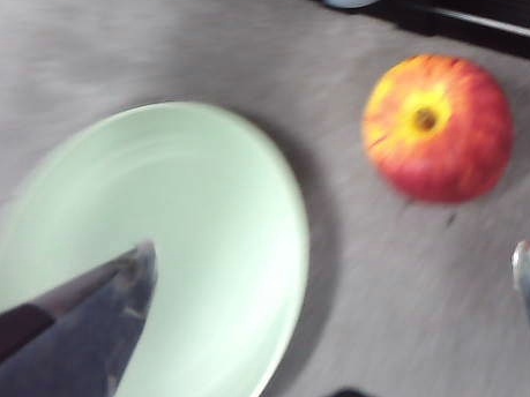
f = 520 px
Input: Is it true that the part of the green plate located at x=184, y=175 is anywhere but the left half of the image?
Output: no
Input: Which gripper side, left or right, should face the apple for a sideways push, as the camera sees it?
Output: right
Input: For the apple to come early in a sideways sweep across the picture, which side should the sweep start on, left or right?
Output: right
